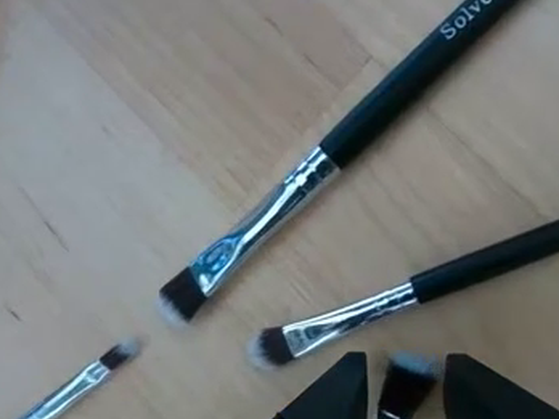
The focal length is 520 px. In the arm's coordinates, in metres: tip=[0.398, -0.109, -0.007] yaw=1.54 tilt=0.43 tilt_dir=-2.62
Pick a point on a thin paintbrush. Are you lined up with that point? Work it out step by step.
Thin paintbrush: at (285, 342)
Spot straight below the gripper: (405, 373)
Gap right in the image ≈ -0.027 m
Gap up in the image ≈ 0.006 m
Image right, in the arm's axes = (cos(yaw), sin(yaw)) = (cos(1.54), sin(1.54)) = (0.031, 1.000)
Image up, in the arm's axes = (-sin(yaw), cos(yaw)) = (-1.000, 0.031)
Move = gap right * image right + gap up * image up = -0.027 * (0.031, 1.000) + 0.006 * (-1.000, 0.031) = (-0.007, -0.027) m
Goal = tip + move = (0.398, -0.109) + (-0.007, -0.027) = (0.391, -0.136) m
Distance to move = sqrt((-0.007)^2 + (-0.027)^2) = 0.028 m
Lined up (within 0.02 m)? 0.028 >= 0.02, so no
